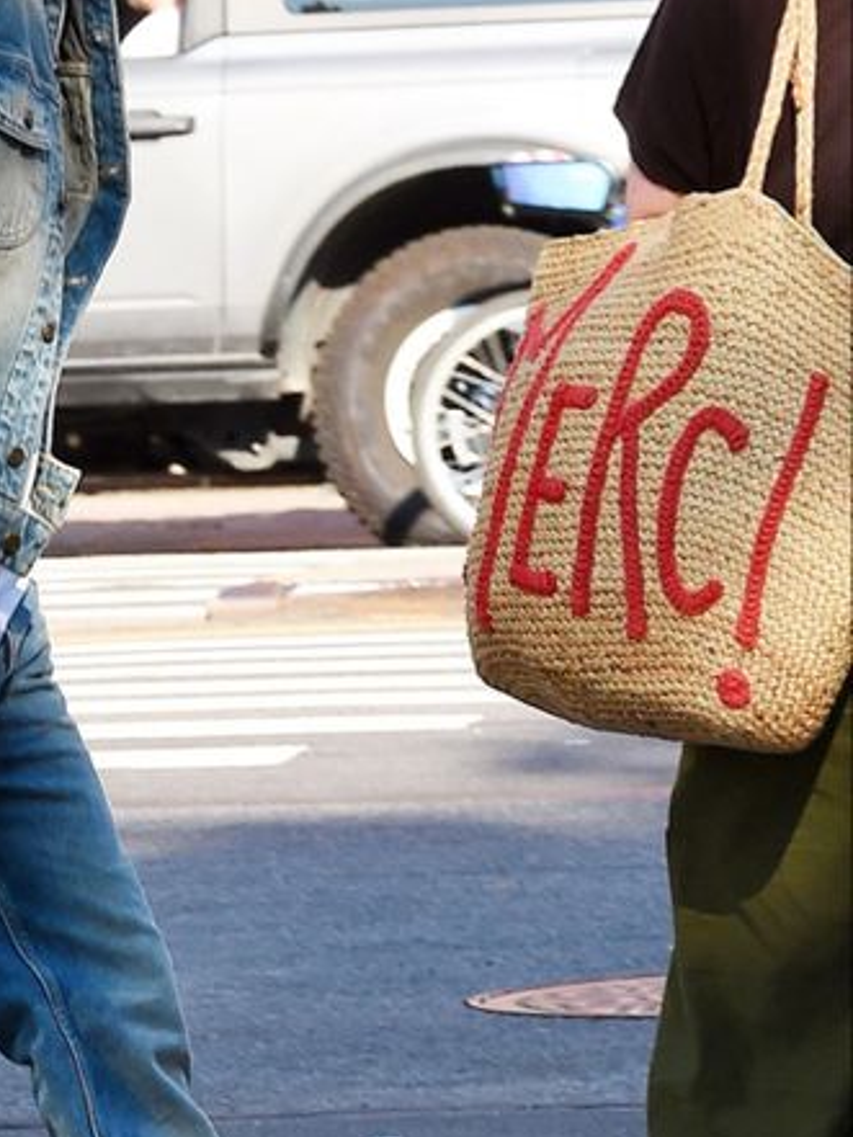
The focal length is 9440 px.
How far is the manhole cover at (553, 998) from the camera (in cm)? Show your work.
Edge pixels: (467, 998), (662, 998)
Real size ≈ 32.7 cm
Size in pixels = 662 − 467 = 195 px
Depth = focal length × real size ÷ size in pixels = 9440 × 32.7 ÷ 195 = 1583.0 cm
